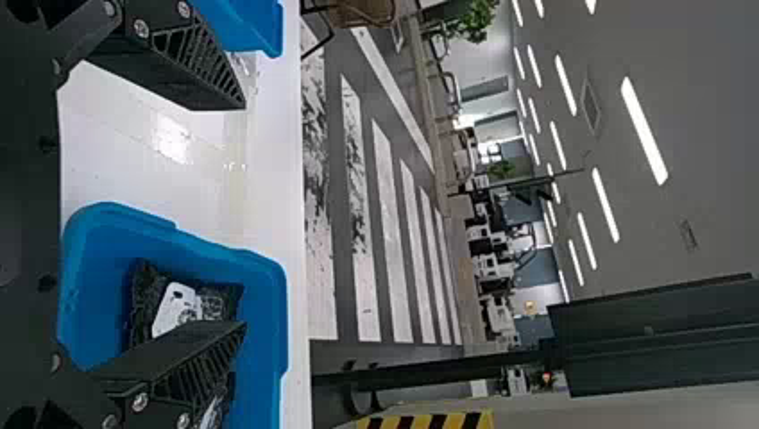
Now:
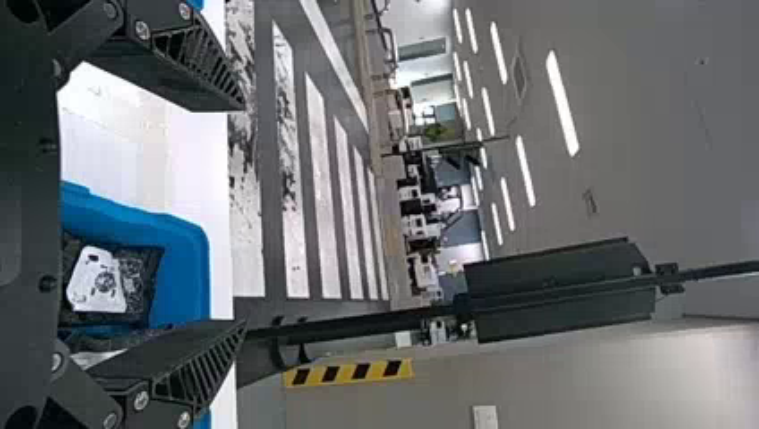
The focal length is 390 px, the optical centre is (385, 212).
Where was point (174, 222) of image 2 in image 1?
[252, 258]
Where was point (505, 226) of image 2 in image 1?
[586, 264]
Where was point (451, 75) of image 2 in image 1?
[516, 112]
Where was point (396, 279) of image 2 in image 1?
[469, 323]
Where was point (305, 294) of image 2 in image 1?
[376, 337]
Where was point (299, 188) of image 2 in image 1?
[369, 230]
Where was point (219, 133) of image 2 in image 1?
[293, 177]
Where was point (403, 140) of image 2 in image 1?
[470, 179]
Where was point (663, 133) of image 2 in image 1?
out of view
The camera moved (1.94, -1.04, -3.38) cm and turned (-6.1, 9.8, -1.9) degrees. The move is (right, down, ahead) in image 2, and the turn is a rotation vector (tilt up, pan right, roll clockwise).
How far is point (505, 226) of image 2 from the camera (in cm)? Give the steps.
In image 1: (586, 264)
Lens distortion: small
With the camera's turn undone = (586, 264) rotated by (6.1, -9.8, 1.9) degrees = (505, 225)
Parallax in y = 225 - 226 = -1 px, too small to triangulate
Estimated depth ≈ 783.0 cm
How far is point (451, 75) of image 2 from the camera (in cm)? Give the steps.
In image 1: (516, 112)
Lens distortion: small
With the camera's turn undone = (516, 112) rotated by (6.1, -9.8, 1.9) degrees = (452, 75)
Parallax in x = 452 - 451 = 1 px, too small to triangulate
Estimated depth ≈ 771.8 cm
